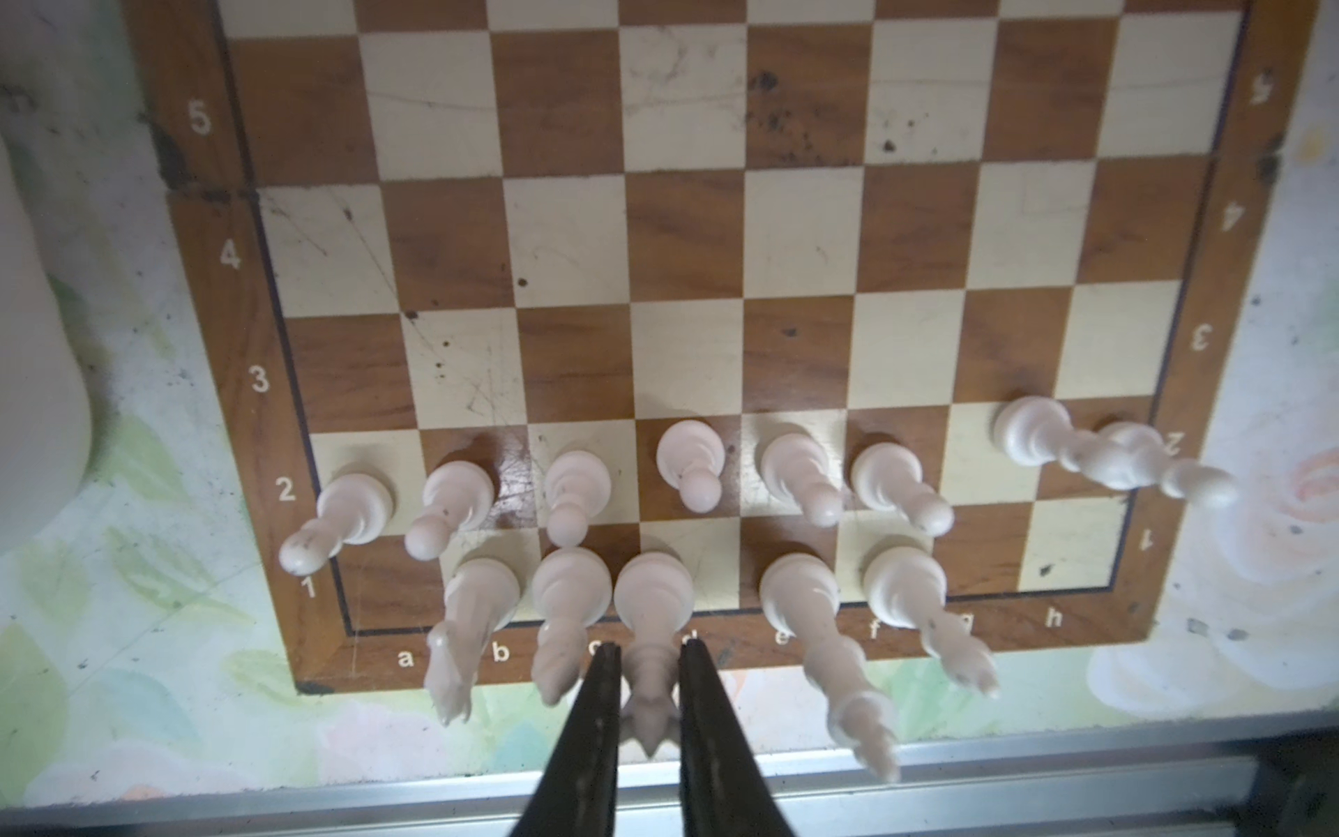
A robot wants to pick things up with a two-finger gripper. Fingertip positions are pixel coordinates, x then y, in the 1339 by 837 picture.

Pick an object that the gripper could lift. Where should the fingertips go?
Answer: [[273, 491], [416, 537]]

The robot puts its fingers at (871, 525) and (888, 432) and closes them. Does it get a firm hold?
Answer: Yes

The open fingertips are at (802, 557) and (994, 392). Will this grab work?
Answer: No

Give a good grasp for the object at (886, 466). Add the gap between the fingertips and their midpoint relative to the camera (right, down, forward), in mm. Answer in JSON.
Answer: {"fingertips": [[884, 425], [892, 534]], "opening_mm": 27, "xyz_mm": [56, 17, 112]}

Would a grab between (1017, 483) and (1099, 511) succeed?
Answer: No

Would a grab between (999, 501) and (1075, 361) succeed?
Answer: Yes

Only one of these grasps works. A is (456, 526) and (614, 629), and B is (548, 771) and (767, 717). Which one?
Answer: A

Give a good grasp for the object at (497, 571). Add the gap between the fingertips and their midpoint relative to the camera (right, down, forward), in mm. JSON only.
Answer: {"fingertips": [[390, 612], [662, 594]], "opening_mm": 65, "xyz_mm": [-30, 45, 114]}

